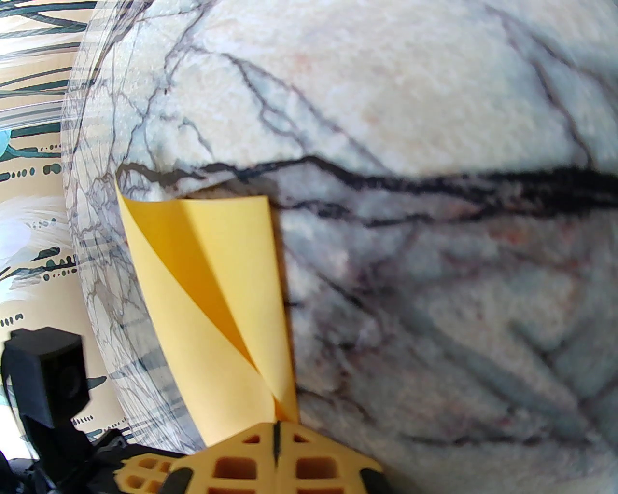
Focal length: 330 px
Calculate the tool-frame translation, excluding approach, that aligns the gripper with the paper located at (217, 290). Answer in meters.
Move the gripper 0.02 m left and 0.03 m up.

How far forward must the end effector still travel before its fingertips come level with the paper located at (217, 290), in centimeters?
2 cm in the pointing direction.

